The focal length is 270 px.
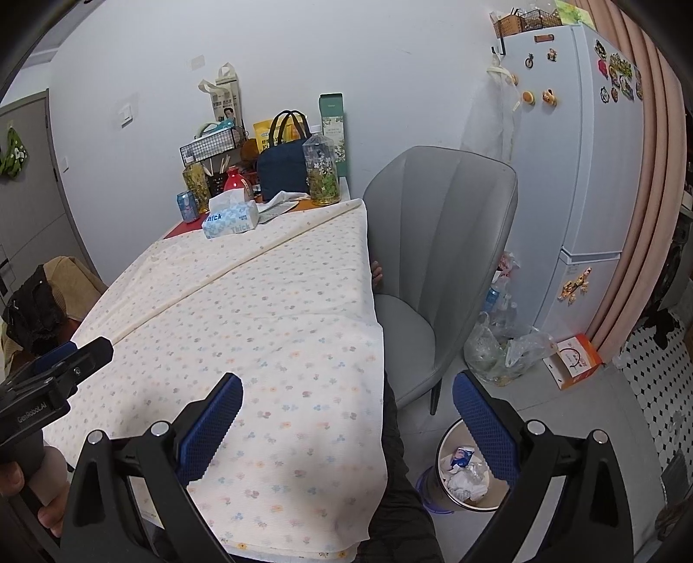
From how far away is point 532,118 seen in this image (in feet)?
2.128

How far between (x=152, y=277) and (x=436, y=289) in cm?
70.3

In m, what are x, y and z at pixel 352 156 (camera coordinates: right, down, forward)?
(0.026, -0.597, 1.017)

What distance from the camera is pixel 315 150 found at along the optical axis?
632mm

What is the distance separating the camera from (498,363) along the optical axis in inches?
36.41

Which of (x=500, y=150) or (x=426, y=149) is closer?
(x=426, y=149)

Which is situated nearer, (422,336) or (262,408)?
(262,408)

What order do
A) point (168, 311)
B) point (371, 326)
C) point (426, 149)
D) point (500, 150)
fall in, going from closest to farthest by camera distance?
point (371, 326)
point (168, 311)
point (426, 149)
point (500, 150)

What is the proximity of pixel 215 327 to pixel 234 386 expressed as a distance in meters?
0.298

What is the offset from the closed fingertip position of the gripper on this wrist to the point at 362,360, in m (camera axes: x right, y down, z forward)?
(0.017, 0.037, 0.174)

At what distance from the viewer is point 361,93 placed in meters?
0.843

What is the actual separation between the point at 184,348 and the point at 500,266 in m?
1.239

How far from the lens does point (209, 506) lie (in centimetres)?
16.5

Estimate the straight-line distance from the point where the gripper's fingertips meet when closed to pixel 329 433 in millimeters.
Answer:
139

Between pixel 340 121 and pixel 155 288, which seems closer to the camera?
pixel 155 288

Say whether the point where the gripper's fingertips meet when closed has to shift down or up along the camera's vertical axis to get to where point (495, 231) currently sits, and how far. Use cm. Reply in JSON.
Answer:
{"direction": "up", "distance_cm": 15.9}

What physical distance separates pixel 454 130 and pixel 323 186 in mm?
717

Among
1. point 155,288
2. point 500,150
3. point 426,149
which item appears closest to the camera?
point 155,288

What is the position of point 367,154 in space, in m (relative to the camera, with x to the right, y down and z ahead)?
(0.087, -0.603, 1.013)

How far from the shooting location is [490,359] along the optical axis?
95.0 cm

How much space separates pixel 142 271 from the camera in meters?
0.523

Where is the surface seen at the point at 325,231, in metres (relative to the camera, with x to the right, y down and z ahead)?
(-0.046, -0.145, 0.577)

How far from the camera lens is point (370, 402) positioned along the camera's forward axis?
0.887ft

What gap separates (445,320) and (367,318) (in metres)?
0.334

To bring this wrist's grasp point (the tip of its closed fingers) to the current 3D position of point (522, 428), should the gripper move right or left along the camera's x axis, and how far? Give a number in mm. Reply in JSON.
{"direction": "right", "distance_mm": 55}

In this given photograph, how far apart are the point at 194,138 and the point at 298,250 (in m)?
0.947

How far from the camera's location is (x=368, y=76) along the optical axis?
0.795 meters
